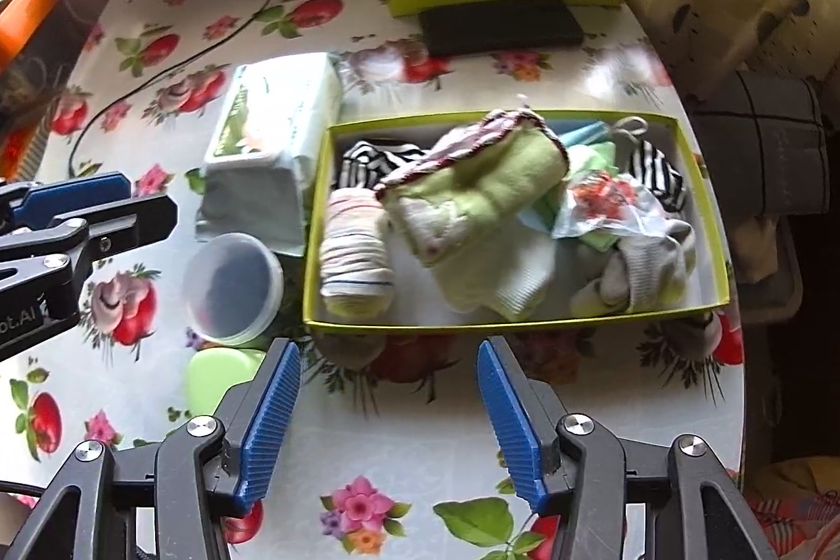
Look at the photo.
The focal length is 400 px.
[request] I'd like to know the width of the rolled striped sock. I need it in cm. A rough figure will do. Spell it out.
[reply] Four centimetres.
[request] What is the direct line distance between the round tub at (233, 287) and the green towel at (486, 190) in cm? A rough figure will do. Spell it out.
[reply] Sixteen centimetres.
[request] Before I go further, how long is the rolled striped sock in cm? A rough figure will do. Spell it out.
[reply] Eight centimetres.
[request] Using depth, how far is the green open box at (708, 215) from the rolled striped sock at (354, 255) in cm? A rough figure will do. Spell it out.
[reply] Twenty-five centimetres.
